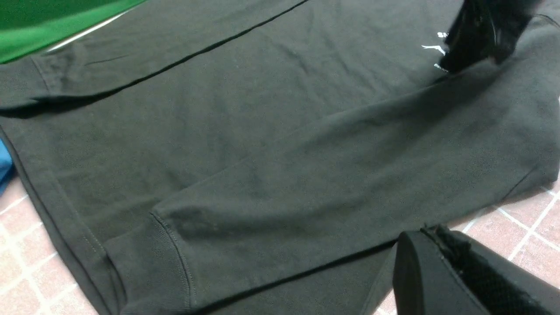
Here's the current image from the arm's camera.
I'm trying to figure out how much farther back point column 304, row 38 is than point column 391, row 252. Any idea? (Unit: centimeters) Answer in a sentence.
The distance from the camera to point column 304, row 38 exceeds that to point column 391, row 252 by 17.5 cm.
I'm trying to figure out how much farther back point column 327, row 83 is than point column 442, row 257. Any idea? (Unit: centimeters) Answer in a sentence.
The distance from the camera to point column 327, row 83 exceeds that to point column 442, row 257 by 36.3 cm.
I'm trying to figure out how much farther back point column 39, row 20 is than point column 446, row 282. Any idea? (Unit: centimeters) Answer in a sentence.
The distance from the camera to point column 39, row 20 exceeds that to point column 446, row 282 by 41.6 cm.
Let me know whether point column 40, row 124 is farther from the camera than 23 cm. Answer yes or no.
yes
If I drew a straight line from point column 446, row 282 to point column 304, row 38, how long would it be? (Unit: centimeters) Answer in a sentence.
The vector from point column 446, row 282 to point column 304, row 38 has a length of 46.3 cm.
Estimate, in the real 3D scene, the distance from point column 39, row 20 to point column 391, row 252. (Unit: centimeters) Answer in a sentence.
A straight line from point column 39, row 20 to point column 391, row 252 would be 50.7 cm long.
